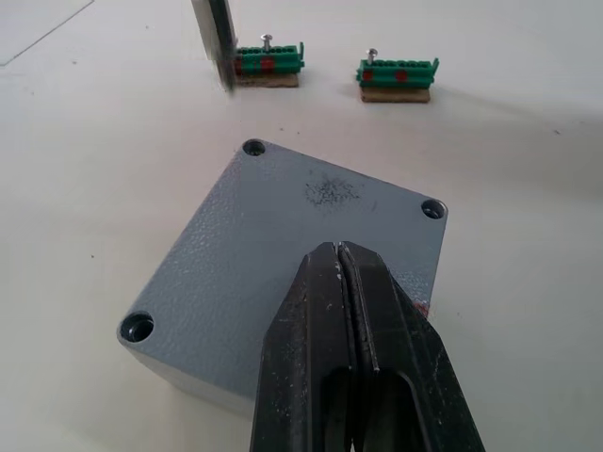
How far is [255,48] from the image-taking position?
8.85 inches

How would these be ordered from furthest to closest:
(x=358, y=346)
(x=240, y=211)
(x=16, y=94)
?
(x=16, y=94)
(x=240, y=211)
(x=358, y=346)

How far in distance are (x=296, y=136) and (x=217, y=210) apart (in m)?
0.111

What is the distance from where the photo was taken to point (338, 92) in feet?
0.762

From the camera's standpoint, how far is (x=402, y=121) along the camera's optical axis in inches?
8.75

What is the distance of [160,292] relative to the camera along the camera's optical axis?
0.096m

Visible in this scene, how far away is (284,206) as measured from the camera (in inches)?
4.49

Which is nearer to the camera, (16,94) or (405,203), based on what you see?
(405,203)

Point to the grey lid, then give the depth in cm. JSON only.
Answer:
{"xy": [284, 245], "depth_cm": 10.7}

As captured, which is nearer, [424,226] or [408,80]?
[424,226]

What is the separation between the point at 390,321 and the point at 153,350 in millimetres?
58

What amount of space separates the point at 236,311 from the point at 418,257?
5.4 cm

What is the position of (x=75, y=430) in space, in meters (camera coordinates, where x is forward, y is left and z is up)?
(0.126, 0.078, -0.071)

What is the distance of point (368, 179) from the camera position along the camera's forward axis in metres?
0.122

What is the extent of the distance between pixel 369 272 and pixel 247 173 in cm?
6.0

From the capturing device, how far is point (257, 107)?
22.0 cm

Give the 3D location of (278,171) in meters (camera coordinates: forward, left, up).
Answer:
(0.121, 0.008, 0.017)

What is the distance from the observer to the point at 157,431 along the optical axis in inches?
4.99
